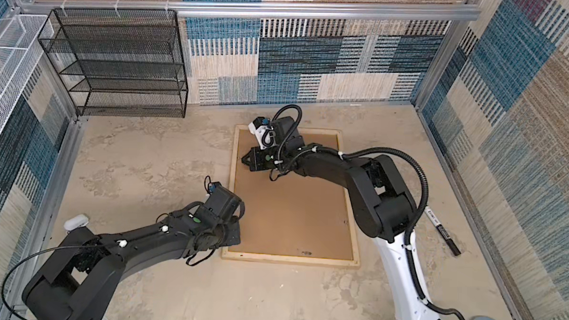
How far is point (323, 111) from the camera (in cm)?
122.6
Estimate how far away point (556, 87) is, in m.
0.738
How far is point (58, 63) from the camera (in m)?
1.117
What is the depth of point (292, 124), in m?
0.889
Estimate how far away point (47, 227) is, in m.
0.991
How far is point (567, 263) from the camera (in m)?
0.728
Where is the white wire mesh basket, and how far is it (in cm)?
(13, 60), 87.3 cm
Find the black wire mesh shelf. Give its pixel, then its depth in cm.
(110, 62), 112.4 cm
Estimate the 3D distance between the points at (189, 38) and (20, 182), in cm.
61.5
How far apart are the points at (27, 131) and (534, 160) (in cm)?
125.7
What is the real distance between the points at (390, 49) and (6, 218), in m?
1.175
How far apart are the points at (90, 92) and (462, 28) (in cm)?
113.3
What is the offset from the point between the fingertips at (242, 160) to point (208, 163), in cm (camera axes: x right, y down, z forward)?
-10.2, 1.3, 2.4
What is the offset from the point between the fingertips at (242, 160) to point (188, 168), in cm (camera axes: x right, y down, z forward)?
-16.2, 2.6, 0.9
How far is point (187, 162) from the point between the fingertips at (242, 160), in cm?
16.7
